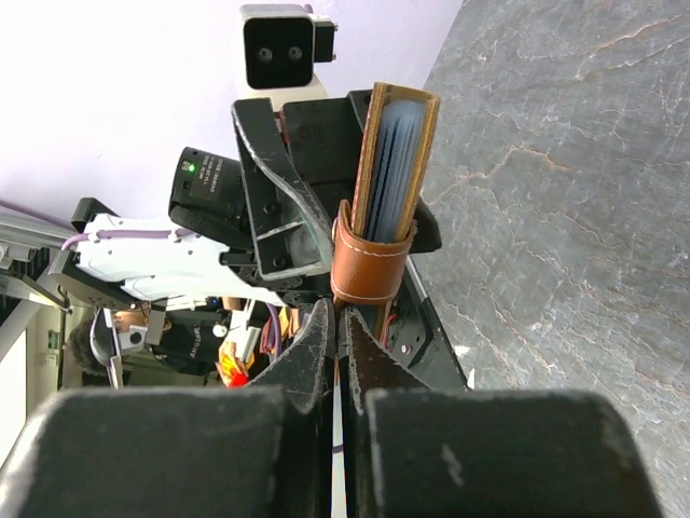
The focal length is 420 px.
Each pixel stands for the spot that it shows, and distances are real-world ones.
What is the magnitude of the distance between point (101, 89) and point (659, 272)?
703 millimetres

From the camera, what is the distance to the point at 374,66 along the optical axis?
65.2 centimetres

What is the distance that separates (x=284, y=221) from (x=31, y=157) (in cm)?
65.8

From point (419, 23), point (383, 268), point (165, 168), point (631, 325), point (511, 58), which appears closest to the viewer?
point (383, 268)

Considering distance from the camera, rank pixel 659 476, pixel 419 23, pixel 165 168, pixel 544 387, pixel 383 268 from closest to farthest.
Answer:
pixel 383 268
pixel 659 476
pixel 544 387
pixel 419 23
pixel 165 168

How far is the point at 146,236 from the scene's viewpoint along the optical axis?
418 mm

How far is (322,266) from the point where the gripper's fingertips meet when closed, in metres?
0.03

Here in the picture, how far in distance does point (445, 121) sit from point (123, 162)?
0.52 metres

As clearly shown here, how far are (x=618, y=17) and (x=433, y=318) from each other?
0.29m

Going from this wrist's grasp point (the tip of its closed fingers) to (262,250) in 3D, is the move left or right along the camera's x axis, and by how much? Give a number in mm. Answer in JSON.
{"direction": "left", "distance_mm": 40}

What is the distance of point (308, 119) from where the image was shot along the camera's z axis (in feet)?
0.80

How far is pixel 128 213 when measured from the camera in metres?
0.75

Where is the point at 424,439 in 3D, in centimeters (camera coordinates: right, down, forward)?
(0.6, 1.3, 3.2)

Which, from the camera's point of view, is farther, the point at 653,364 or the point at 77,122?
the point at 77,122

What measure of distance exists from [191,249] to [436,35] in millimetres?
472

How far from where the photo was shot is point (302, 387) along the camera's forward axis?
77 millimetres

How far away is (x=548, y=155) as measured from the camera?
335 mm

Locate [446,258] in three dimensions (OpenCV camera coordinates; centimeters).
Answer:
(10.8, -0.2, 44.2)

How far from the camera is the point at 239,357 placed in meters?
1.44

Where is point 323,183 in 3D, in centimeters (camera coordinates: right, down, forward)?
(-1.1, -4.4, 24.2)

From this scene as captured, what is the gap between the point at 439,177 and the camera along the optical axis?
0.50 metres

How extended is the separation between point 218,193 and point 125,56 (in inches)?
17.10

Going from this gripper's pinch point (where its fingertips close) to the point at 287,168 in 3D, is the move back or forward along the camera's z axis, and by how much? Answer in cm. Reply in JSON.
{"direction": "forward", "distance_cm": 5.1}

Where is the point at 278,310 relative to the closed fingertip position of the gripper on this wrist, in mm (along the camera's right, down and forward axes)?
(-151, 100, 856)

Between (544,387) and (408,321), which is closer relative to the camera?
(544,387)

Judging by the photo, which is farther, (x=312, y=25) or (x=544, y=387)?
(x=544, y=387)

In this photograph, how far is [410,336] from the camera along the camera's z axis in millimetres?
454
